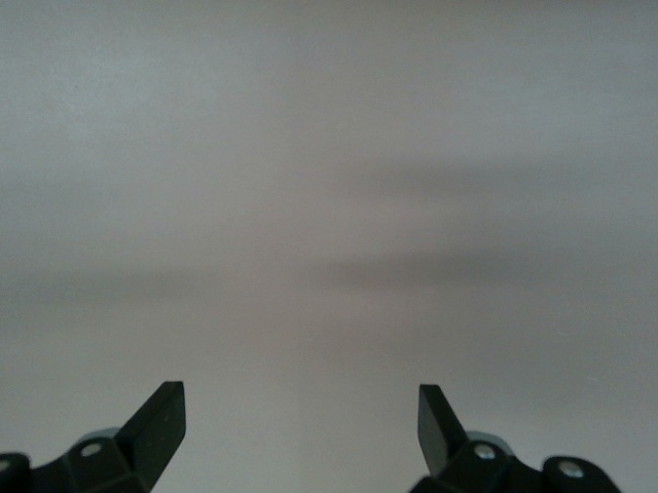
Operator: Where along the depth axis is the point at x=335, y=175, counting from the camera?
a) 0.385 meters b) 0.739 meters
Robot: a)
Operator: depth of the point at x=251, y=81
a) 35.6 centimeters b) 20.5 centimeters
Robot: a)
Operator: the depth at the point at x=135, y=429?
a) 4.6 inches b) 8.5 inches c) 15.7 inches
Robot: a)
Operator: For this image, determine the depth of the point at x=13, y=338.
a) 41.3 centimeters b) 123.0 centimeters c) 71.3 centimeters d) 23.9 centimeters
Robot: a)
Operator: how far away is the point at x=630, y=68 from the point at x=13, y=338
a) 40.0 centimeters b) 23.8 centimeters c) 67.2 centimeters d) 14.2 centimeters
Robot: c)
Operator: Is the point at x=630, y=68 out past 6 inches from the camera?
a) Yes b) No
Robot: a)
